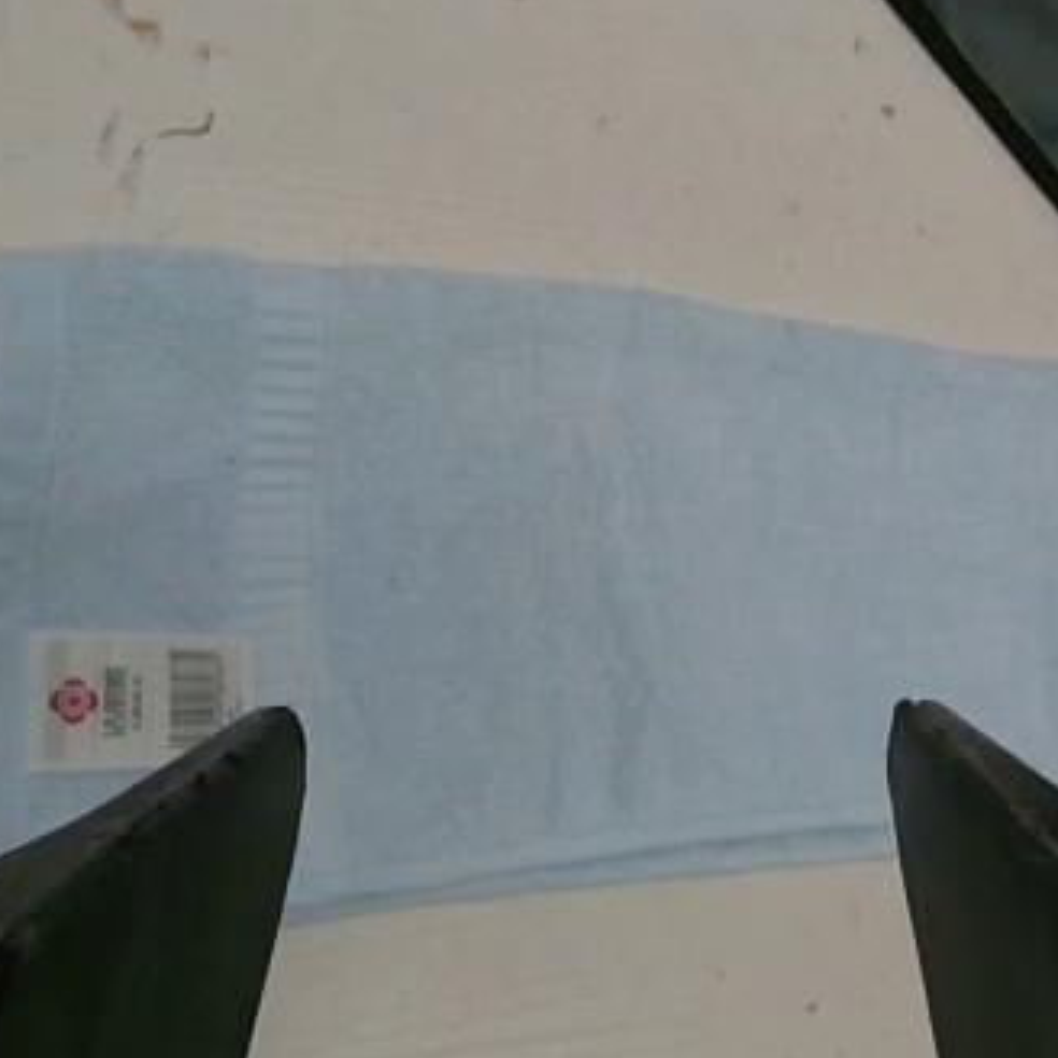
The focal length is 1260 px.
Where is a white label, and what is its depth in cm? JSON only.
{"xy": [120, 701], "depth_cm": 28.2}
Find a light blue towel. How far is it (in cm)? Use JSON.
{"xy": [595, 572], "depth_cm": 35.3}
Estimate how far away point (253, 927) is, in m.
0.13
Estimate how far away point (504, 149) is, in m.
0.37
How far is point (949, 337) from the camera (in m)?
0.46
